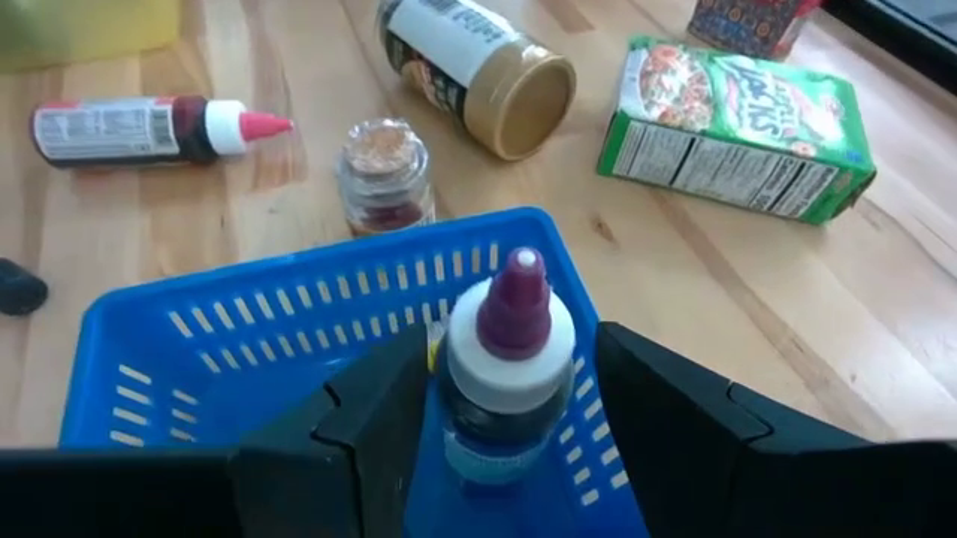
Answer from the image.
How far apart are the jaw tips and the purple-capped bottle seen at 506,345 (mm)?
12 mm
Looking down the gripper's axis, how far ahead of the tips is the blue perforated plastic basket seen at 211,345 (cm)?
5.7 cm
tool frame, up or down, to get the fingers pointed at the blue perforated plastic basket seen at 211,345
Down
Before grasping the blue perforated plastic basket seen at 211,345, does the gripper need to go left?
Yes
